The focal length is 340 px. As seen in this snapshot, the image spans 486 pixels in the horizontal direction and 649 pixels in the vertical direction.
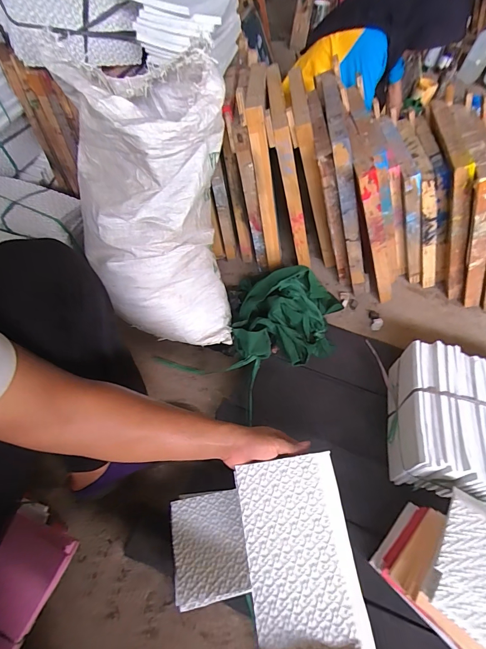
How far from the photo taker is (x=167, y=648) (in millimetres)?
573

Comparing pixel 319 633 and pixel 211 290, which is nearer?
pixel 319 633

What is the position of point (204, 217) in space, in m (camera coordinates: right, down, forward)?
(-0.088, -0.248, 0.785)

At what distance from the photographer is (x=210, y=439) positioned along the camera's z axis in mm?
514

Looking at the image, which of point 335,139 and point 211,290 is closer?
point 335,139

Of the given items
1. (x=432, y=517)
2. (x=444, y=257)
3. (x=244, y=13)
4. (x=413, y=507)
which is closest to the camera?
(x=432, y=517)

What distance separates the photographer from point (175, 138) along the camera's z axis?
0.538 meters

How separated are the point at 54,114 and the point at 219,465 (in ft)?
3.017

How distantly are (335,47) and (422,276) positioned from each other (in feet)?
2.506

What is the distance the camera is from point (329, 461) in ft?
1.702

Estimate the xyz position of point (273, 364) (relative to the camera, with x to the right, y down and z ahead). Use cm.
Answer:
(8.3, 11.0, 92.3)

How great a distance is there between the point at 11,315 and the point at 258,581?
49.2 cm

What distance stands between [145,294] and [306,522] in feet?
1.773

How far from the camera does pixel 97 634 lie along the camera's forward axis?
1.890 feet

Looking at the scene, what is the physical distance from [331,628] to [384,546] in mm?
285

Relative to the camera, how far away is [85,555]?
635mm

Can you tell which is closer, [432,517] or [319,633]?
[319,633]

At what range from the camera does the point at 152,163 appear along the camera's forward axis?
55.8 centimetres

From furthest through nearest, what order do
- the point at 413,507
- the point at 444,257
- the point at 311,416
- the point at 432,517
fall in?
the point at 444,257 → the point at 311,416 → the point at 413,507 → the point at 432,517

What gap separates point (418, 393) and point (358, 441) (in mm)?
206

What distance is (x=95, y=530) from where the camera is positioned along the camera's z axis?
662mm

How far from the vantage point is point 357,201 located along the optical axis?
2.613 ft

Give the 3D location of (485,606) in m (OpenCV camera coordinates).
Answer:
(0.365, 0.424, 0.508)
